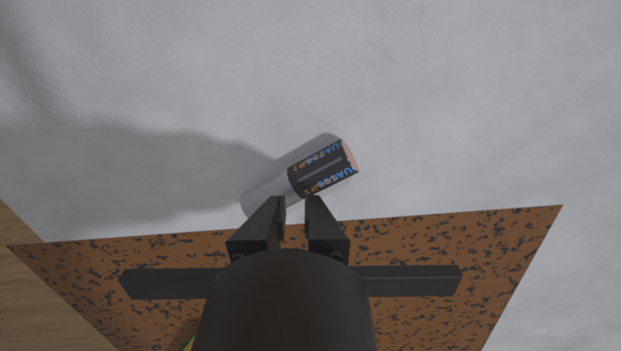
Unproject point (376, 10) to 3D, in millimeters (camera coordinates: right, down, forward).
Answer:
(29, -72, 125)

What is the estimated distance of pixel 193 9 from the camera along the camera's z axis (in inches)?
4.90

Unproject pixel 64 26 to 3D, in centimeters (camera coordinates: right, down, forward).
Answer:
(-11.1, -6.7, 12.8)

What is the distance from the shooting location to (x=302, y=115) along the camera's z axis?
0.505 ft

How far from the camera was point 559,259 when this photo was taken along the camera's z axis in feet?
0.743

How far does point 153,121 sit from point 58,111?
0.049 metres

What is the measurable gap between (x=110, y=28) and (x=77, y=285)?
0.735ft

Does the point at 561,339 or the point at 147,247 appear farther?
the point at 561,339

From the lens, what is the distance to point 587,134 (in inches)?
6.35

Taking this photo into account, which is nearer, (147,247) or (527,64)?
(527,64)

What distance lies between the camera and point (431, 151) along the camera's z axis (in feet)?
0.549

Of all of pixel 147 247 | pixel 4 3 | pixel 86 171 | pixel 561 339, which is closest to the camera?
pixel 4 3

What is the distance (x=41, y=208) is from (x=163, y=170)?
0.314ft

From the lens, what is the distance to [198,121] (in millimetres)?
155

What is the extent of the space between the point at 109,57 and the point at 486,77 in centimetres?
18.4

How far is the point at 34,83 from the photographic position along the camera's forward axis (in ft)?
0.469

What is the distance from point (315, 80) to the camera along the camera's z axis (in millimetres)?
143
